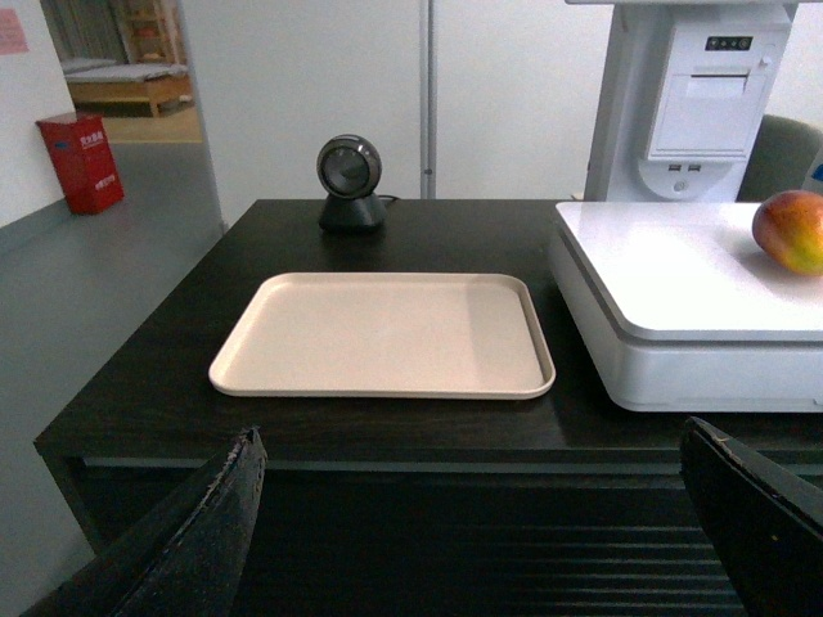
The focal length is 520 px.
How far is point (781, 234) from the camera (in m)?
0.425
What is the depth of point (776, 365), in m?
0.373
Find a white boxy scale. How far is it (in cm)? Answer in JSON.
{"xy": [666, 356], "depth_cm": 37.1}
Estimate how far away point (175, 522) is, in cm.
7.3
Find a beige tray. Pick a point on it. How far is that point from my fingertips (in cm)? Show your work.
Where the fingertips would meet: at (469, 436), depth ≈ 10.0 cm
Beige tray: at (406, 334), depth ≈ 51.8 cm
Ahead = object depth - fingertip depth = 51.8 - 10.0 = 41.8 cm
Right of the fingertips ≈ -2.7 cm
Down from the fingertips ≈ -0.8 cm
Total distance = √(ahead² + right² + down²) = √(41.8² + (-2.7)² + (-0.8)²) = 41.9 cm
